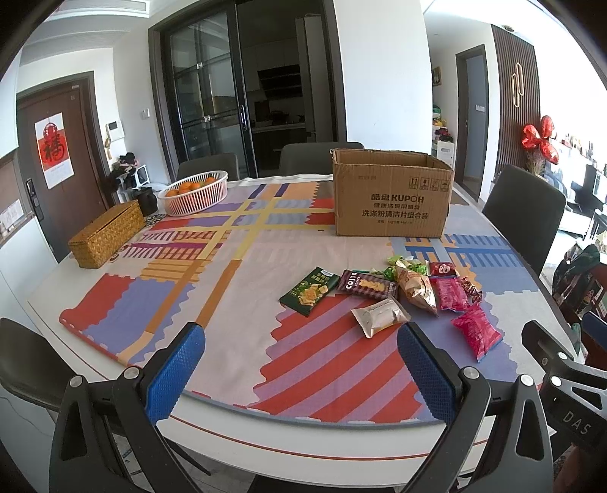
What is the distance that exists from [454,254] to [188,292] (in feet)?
1.635

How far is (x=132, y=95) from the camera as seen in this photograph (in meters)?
1.344

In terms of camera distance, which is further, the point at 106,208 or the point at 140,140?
the point at 106,208

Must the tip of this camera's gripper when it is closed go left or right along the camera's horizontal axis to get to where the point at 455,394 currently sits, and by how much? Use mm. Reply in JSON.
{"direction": "right", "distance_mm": 50}

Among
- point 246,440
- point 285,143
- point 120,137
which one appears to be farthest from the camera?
point 285,143

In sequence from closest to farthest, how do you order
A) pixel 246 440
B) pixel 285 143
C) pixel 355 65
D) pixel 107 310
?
pixel 246 440 → pixel 107 310 → pixel 355 65 → pixel 285 143

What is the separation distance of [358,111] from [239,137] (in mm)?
930

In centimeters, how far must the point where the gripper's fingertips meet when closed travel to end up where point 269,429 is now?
15.2

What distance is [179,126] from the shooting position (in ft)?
5.272

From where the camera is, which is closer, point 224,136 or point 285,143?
point 224,136

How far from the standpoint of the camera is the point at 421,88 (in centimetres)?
106.8

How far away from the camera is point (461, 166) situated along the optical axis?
110.96 inches

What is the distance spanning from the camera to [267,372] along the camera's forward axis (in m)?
0.243

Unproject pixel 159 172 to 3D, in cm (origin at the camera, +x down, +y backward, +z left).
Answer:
(-80.6, -179.8, 132.8)

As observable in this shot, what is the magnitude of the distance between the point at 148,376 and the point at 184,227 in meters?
0.607

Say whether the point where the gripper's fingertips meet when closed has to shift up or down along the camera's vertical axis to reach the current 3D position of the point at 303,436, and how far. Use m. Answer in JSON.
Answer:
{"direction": "down", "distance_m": 0.139}

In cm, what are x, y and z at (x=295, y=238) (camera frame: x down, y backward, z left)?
(-4.0, -47.6, 1.1)

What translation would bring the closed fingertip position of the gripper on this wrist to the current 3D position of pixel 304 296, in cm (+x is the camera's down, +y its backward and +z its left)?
(2.0, -19.6, -0.5)

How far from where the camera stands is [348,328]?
28.5 centimetres

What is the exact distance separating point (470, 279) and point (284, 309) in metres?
0.317

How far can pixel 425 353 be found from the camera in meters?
0.076

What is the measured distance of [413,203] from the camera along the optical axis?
0.391 meters

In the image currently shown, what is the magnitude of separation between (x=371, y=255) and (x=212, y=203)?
1.712 ft

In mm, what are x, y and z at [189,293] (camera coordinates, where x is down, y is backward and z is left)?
(61, -365, 190)

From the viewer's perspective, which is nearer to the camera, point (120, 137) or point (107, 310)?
point (107, 310)

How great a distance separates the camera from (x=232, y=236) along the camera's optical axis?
51.2cm

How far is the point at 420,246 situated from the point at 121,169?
2.389m
